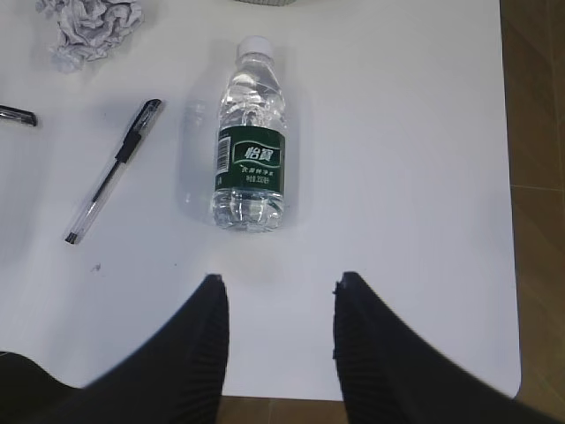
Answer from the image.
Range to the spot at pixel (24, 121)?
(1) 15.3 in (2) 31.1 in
(1)
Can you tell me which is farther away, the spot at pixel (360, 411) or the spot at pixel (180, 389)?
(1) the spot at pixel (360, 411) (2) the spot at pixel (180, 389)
(1)
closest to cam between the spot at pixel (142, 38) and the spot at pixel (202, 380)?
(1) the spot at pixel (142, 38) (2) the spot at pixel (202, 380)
(2)
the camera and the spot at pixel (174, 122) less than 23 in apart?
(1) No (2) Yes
(2)
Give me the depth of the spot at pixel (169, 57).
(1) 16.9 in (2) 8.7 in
(1)
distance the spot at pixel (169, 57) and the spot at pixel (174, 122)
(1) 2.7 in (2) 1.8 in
(1)
